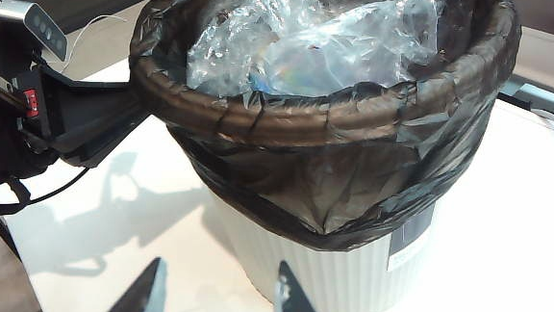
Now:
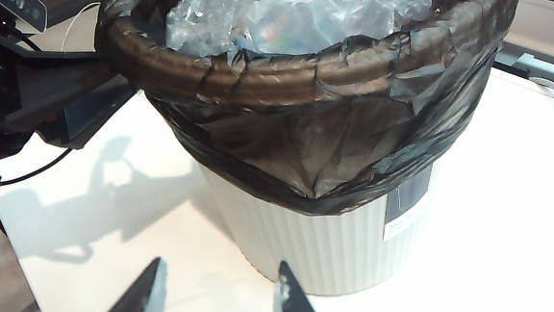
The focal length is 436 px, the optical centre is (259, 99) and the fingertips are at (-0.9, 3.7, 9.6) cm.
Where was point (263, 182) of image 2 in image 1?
[275, 216]
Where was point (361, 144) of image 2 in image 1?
[369, 184]
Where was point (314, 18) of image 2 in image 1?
[327, 62]
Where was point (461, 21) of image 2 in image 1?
[464, 73]
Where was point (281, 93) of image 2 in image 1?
[294, 136]
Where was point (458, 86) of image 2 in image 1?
[461, 132]
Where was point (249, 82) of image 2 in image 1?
[265, 124]
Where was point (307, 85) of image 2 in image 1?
[319, 129]
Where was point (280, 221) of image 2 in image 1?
[289, 253]
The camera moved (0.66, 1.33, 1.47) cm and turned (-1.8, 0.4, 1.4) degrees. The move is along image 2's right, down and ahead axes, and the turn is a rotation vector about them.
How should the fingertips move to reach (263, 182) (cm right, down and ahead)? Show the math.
Match in image 1: (275, 216)
Lens distortion: small
With the camera's turn undone = (275, 216) rotated by (1.8, -0.4, -1.4) degrees = (275, 201)
Shift in y = 201 − 182 = 19 px
Pixels from centre = 201 − 99 = 102 px
Depth = (focal length × move down − pixels from centre × move ahead) / shift = (436 × 1.33 − 102 × 1.47) / 19 = (579.88 − 149.94) / 19 = 429.94 / 19 = 22.6 cm
Right of the camera = (x − centre x) × depth / focal length = (263 − 259) × 22.6 / 436 = 0.2 cm
Down from the camera = (y − centre y) × depth / focal length = (182 − 99) × 22.6 / 436 = 4.3 cm
From the fingertips = (right, down, depth) − fingertips = (0.2, 4.3, 22.6) − (-0.9, 3.7, 9.6) = (1.1, 0.6, 13.0) cm
Between the fingers? no
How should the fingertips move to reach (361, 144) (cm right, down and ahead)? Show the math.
Match in image 1: (369, 184)
Lens distortion: small
With the camera's turn undone = (369, 184) rotated by (1.8, -0.4, -1.4) degrees = (367, 167)
Shift in y = 167 − 144 = 23 px
Pixels from centre = 167 − 99 = 68 px
Depth = (focal length × move down − pixels from centre × move ahead) / shift = (436 × 1.33 − 68 × 1.47) / 23 = (579.88 − 99.96) / 23 = 479.92 / 23 = 20.9 cm
Right of the camera = (x − centre x) × depth / focal length = (361 − 259) × 20.9 / 436 = 4.9 cm
Down from the camera = (y − centre y) × depth / focal length = (144 − 99) × 20.9 / 436 = 2.2 cm
From the fingertips = (right, down, depth) − fingertips = (4.9, 2.2, 20.9) − (-0.9, 3.7, 9.6) = (5.8, -1.5, 11.3) cm
Between the fingers? no
